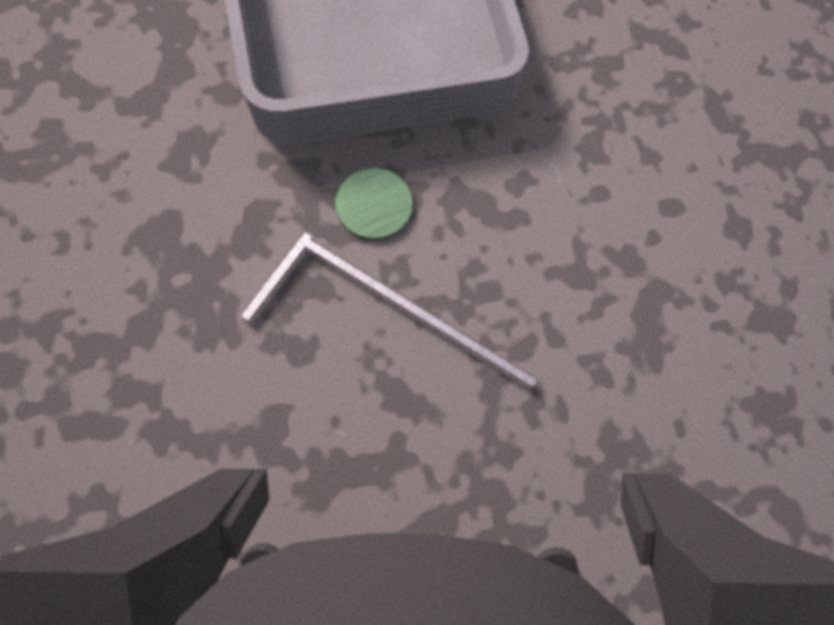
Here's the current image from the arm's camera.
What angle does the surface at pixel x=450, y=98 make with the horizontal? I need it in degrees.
90 degrees
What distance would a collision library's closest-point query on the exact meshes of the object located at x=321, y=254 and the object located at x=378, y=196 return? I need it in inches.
0.3 inches
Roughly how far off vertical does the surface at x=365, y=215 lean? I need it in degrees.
90 degrees
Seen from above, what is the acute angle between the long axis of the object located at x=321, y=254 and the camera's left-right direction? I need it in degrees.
32 degrees
